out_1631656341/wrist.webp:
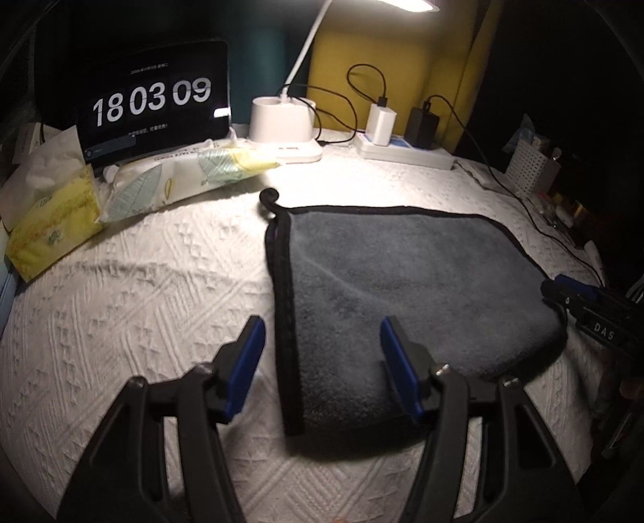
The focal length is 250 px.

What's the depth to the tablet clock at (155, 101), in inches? About 9.2 in.
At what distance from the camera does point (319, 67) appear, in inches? About 12.2 in.
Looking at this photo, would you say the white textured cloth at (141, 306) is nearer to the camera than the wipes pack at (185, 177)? Yes.
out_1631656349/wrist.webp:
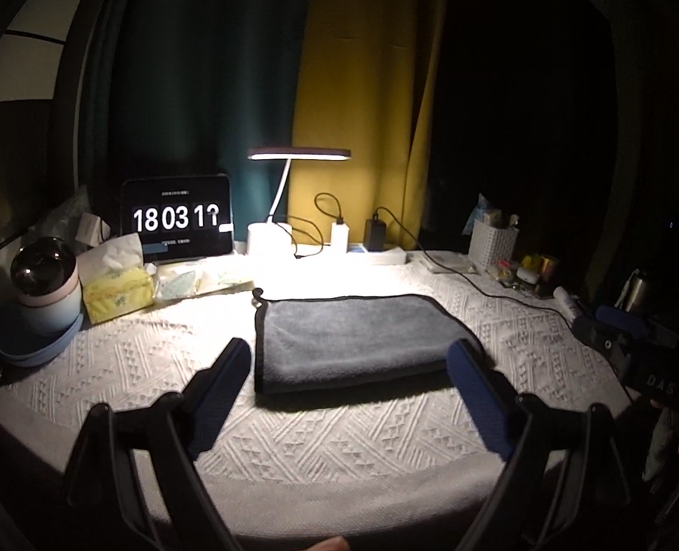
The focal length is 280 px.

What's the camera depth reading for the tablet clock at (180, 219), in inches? About 19.6 in.
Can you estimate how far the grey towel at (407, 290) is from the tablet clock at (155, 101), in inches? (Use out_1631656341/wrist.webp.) About 15.3 in.
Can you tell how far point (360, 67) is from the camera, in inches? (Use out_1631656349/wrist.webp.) About 17.7 in.
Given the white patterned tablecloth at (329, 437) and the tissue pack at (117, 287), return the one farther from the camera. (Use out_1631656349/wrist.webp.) The tissue pack.
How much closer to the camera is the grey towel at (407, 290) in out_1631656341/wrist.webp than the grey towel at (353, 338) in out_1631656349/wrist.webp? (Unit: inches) 7.6 in.
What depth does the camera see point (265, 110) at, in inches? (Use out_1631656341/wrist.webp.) About 11.2 in.
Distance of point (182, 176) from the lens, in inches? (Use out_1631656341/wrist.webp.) About 7.6 in.
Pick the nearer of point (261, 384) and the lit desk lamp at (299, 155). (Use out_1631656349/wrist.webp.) Point (261, 384).
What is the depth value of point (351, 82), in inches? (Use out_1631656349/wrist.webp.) About 18.5 in.
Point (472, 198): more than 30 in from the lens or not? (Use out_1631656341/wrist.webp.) No.
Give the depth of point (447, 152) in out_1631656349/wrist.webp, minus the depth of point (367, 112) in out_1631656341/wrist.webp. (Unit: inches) 9.5 in.
